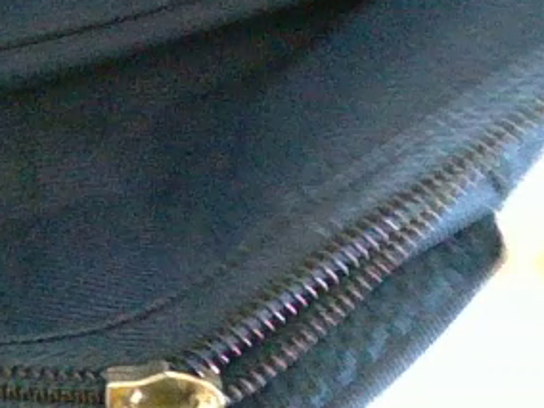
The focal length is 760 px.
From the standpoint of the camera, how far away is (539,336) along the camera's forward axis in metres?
0.237

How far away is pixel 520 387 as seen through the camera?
236mm

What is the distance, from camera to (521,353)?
0.236 m

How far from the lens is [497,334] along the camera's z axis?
9.15 inches
